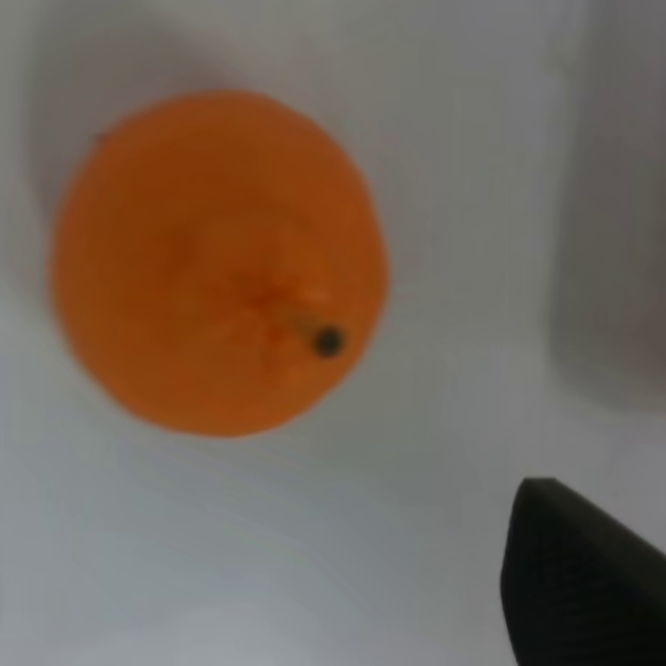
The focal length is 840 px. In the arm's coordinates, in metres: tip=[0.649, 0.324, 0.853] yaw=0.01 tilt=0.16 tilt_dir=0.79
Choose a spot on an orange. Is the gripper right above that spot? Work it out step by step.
Orange: at (217, 243)
Going straight down, the gripper lands at: (207, 384)
Error right in the picture ≈ 0.003 m
Error up in the picture ≈ 0.031 m
Picture right, in the arm's axes = (cos(yaw), sin(yaw)) = (cos(0.01), sin(0.01)) = (1.000, 0.010)
Picture up, in the arm's axes = (-sin(yaw), cos(yaw)) = (-0.010, 1.000)
Move = error right × picture right + error up × picture up = 0.003 × (1.000, 0.010) + 0.031 × (-0.010, 1.000) = (0.003, 0.031) m
Goal = tip + move = (0.649, 0.324) + (0.003, 0.031) = (0.652, 0.355) m
Distance to move = √(0.003² + 0.031²) = 0.031 m
Lined up (within 0.02 m)? 0.031 ≥ 0.02, so no
